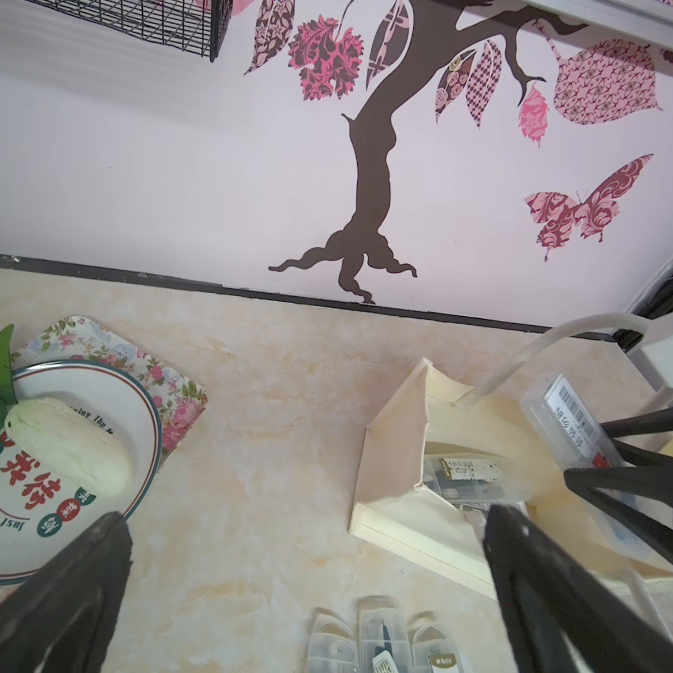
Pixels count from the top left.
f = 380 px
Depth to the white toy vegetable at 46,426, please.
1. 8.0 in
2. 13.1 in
2. 13.1 in
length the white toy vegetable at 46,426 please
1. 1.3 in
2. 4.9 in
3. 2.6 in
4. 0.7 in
2. 4.9 in
